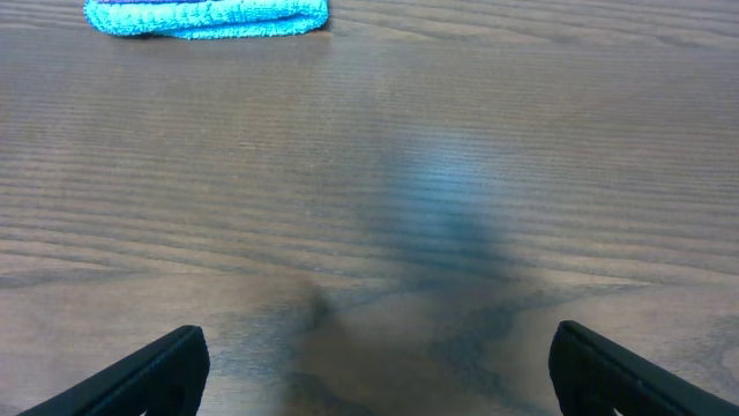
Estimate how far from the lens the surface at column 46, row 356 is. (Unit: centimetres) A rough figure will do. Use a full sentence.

Seen from the camera, the surface at column 46, row 356 lies at a depth of 17 centimetres.

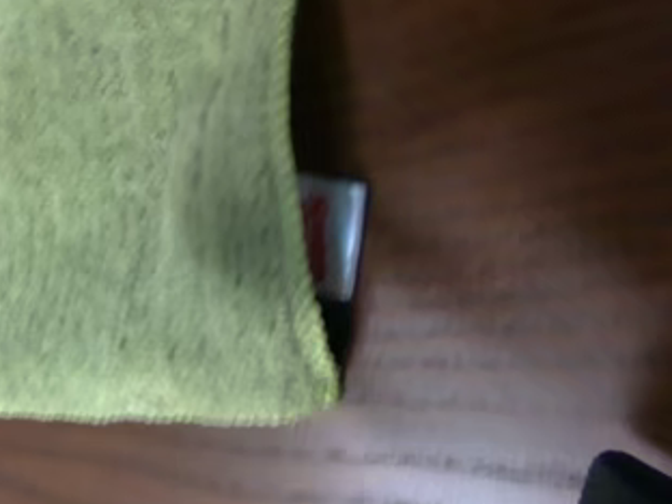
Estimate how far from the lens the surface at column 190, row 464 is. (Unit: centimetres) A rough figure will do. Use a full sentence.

Seen from the camera, the surface at column 190, row 464 lies at a depth of 15 centimetres.

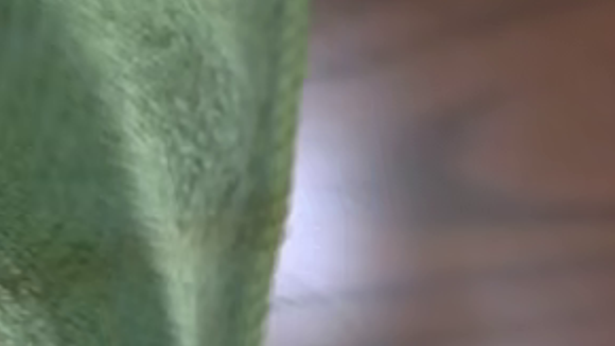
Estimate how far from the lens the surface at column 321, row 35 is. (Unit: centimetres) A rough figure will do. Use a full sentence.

Seen from the camera, the surface at column 321, row 35 lies at a depth of 17 centimetres.

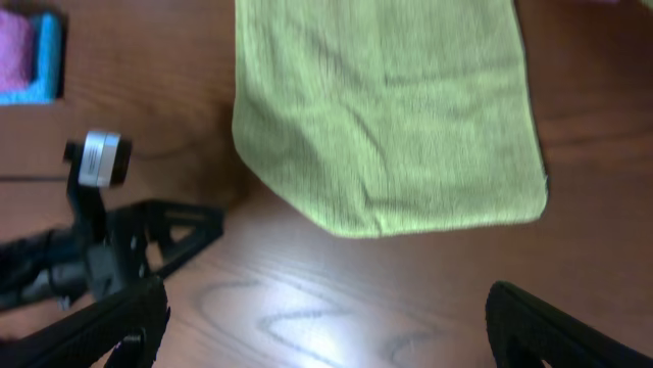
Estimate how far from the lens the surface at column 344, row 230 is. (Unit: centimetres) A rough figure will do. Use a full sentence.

Seen from the camera, the surface at column 344, row 230 lies at a depth of 35 centimetres.

